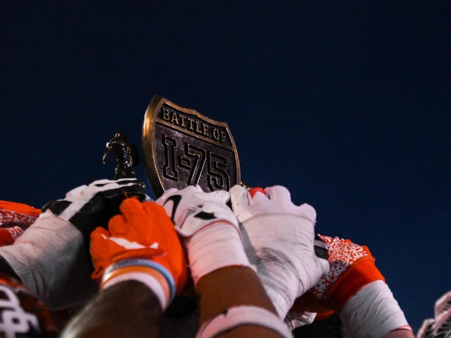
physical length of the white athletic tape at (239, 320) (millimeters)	75
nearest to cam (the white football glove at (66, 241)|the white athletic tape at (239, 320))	white athletic tape
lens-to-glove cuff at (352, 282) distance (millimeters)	808
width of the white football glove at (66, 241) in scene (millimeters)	102
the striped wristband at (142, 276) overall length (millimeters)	66
